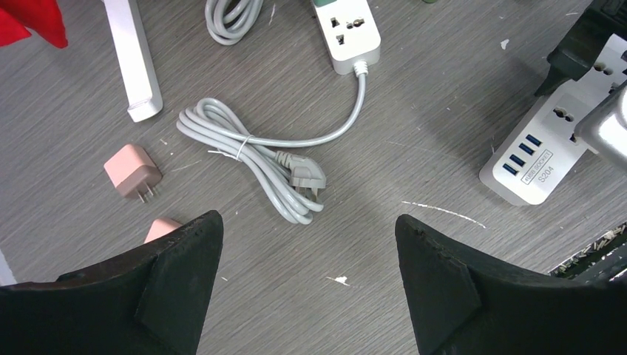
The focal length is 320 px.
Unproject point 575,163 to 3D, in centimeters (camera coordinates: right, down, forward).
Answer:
(23.9, -1.4, 28.7)

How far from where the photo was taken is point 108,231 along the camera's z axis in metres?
0.358

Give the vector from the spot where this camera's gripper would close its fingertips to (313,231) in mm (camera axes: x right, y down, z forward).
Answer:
(2, 35, 172)

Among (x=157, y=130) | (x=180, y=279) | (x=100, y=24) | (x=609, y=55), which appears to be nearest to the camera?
(x=180, y=279)

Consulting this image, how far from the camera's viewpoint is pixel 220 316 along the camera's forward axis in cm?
32.9

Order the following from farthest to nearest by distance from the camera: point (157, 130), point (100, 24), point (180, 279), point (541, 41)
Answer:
point (100, 24), point (157, 130), point (541, 41), point (180, 279)

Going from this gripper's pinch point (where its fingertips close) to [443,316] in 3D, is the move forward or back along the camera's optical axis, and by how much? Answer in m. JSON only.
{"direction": "back", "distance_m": 0.056}

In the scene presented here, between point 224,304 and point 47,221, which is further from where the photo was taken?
point 47,221

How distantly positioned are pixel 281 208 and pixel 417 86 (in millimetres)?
180

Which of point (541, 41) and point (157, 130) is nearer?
point (541, 41)

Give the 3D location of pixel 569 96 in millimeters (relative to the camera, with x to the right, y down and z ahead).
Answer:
(216, -70, 265)

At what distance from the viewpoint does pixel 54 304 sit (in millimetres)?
52

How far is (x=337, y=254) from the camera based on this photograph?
315 millimetres

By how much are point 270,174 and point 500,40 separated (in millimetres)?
257

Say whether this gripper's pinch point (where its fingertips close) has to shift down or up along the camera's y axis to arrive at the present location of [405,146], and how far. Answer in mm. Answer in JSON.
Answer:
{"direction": "up", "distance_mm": 50}

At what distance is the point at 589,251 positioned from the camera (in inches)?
11.01

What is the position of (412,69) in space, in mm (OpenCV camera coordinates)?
(99, -111, 320)

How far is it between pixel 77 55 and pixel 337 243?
1.267 feet

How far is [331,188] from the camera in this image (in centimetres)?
32.2

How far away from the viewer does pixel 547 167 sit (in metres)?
0.263

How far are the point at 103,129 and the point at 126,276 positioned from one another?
1.211ft

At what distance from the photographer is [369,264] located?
31.0 cm

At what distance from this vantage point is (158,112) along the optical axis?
34.9 centimetres

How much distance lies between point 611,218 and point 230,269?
35.8cm

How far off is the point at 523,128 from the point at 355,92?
0.155 m

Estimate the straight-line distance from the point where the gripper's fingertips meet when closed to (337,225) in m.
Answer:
0.173

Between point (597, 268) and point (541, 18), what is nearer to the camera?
point (597, 268)
